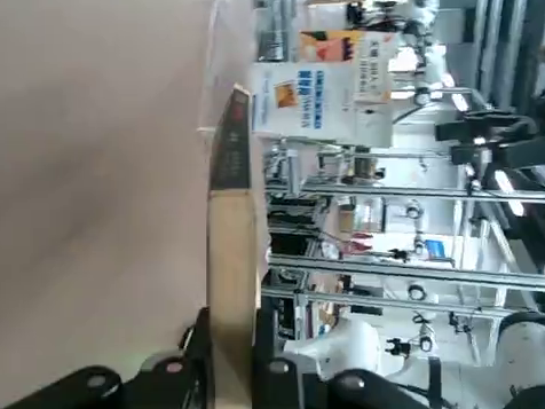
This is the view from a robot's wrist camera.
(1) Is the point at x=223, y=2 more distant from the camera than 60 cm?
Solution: Yes.
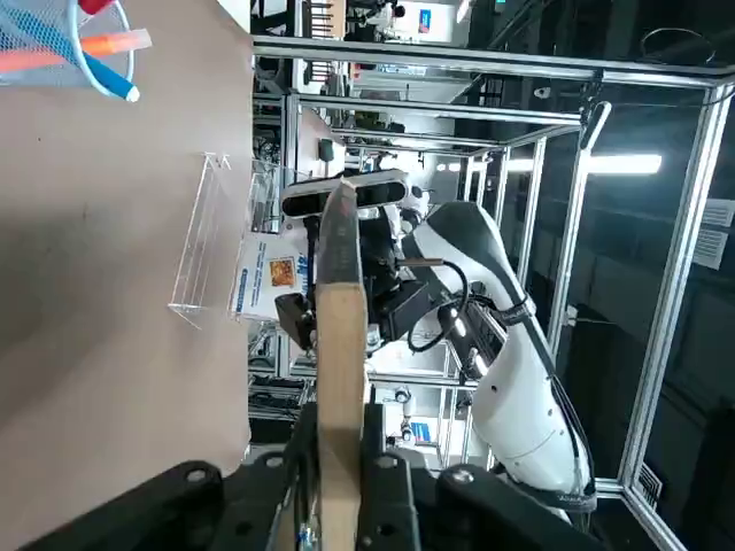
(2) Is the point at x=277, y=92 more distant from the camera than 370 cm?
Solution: No.
